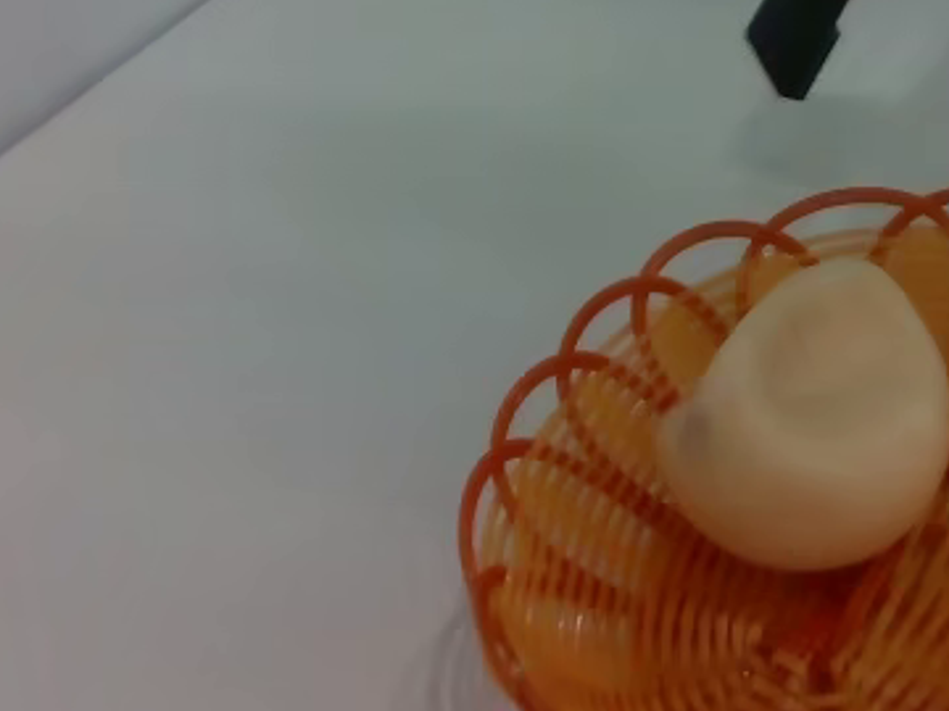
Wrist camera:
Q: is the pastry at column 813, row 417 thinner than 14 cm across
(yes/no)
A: Yes
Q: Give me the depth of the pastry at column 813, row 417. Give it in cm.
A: 28.7 cm
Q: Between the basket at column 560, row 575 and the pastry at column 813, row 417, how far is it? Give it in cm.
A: 5.4 cm
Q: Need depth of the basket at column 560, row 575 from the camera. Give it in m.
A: 0.290 m
